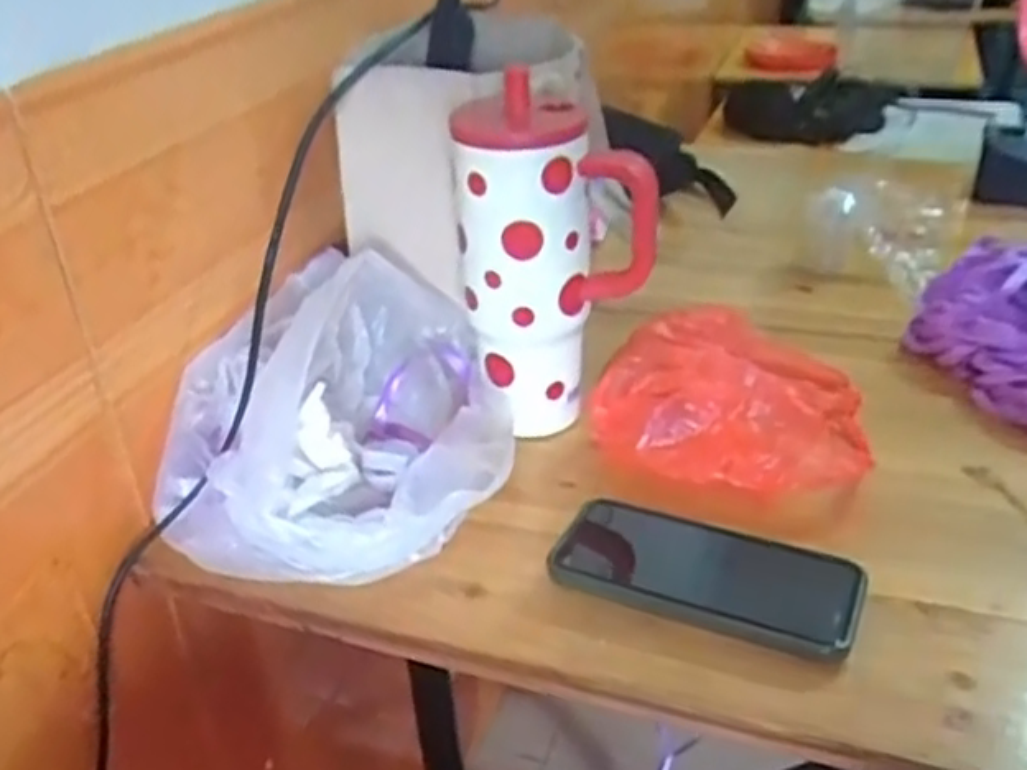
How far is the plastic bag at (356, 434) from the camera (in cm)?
63.7
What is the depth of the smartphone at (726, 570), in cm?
54.0
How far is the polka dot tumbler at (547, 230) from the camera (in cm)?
62.6
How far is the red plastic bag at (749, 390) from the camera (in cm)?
66.8
